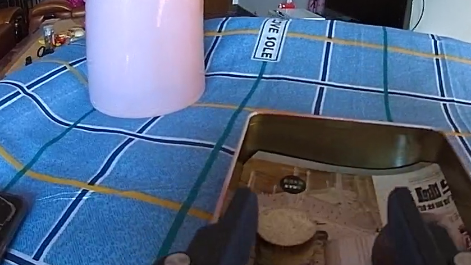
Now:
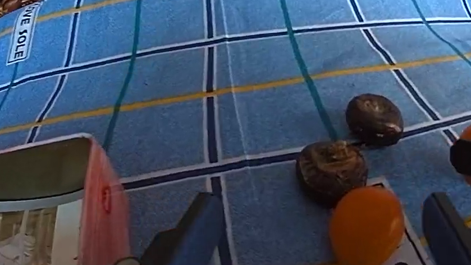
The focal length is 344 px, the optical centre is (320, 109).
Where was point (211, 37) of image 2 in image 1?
[444, 96]
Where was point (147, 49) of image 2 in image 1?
[395, 90]
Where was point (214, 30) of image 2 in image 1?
[444, 91]
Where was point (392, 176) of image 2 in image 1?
out of view
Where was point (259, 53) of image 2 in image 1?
out of view
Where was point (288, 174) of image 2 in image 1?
out of view
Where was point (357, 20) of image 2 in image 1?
out of view
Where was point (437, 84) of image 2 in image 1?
out of view
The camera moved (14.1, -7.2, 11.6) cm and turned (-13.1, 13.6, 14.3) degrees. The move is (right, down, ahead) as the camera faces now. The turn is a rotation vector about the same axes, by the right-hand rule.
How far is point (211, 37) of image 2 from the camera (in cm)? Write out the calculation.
In image 1: (444, 96)
Lens distortion: too large to triangulate
Depth by eye ≈ 31.5 cm
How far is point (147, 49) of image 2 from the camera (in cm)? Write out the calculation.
In image 1: (395, 90)
Lens distortion: too large to triangulate
Depth by eye ≈ 29.8 cm
